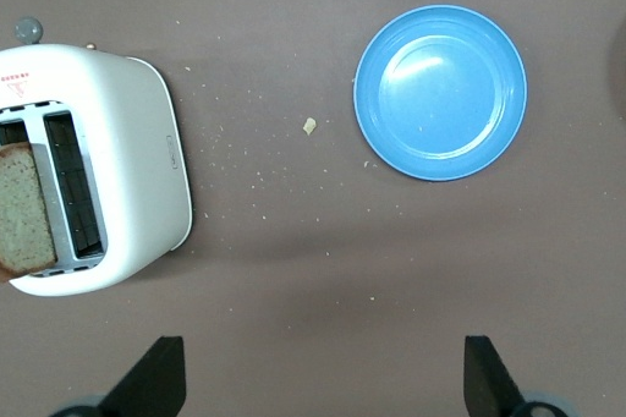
Would moving the gripper right in the camera's view bring it closer to the toaster?
Answer:
No.
With x growing to the right, is centre_x minus the toaster's x greater than zero?
Answer:
Yes.
